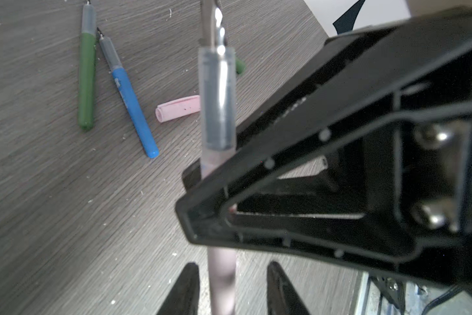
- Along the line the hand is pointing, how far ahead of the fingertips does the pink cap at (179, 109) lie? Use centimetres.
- 14.7 centimetres
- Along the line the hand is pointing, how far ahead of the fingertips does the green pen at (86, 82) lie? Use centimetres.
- 12.1 centimetres
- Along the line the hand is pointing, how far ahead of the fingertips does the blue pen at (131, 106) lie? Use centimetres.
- 12.5 centimetres
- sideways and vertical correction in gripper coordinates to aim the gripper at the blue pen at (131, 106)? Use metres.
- left: 0.085 metres, then up: 0.035 metres
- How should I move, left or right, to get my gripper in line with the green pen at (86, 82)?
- left
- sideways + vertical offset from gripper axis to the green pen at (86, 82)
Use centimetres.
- left: 11.6 centimetres, then up: 5.5 centimetres
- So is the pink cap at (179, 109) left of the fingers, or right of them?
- left
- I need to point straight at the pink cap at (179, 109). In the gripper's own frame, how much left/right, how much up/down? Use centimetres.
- left: 4.8 centimetres, then up: 2.7 centimetres
